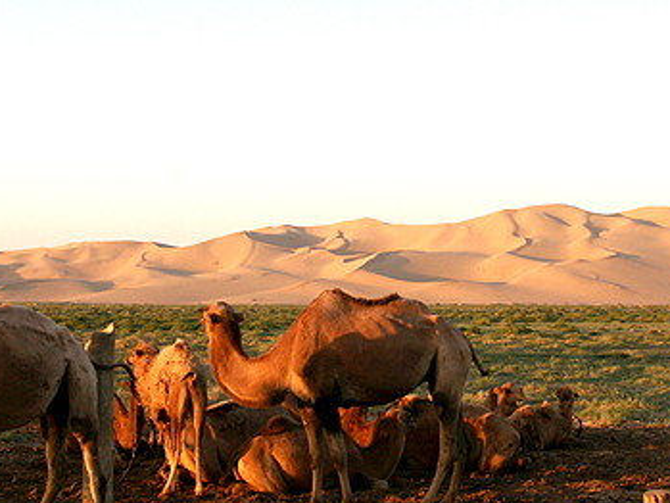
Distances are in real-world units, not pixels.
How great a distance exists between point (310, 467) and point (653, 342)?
33.2 meters

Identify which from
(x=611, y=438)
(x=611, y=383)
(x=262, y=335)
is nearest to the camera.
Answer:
(x=611, y=438)

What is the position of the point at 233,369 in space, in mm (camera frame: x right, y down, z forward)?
(-1119, 1296, 12206)

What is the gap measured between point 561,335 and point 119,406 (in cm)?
3453

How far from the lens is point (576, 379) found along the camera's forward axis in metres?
27.0

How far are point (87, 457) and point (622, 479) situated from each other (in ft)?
21.1

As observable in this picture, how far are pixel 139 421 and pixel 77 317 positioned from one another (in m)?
52.9

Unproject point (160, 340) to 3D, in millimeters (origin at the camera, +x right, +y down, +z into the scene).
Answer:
(-6280, 3215, 39833)

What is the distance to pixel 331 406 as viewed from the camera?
1167cm

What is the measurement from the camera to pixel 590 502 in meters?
11.8

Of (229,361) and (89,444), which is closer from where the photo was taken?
(89,444)

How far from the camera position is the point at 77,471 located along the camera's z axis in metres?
13.7

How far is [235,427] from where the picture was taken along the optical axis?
44.1ft

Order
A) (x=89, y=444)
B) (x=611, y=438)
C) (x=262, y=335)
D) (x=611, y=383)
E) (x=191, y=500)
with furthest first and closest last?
(x=262, y=335)
(x=611, y=383)
(x=611, y=438)
(x=191, y=500)
(x=89, y=444)

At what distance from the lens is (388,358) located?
11.7m

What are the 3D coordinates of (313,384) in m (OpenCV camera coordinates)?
(-0.22, 1.38, 11.57)

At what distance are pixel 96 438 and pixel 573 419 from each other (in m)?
8.06

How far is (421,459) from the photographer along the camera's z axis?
13541 mm

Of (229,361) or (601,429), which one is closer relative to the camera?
(229,361)

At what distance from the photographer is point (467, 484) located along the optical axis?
42.5 ft

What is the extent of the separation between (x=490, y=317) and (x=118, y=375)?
43615 mm

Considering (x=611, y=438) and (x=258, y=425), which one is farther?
(x=611, y=438)

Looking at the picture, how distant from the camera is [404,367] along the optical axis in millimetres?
11734
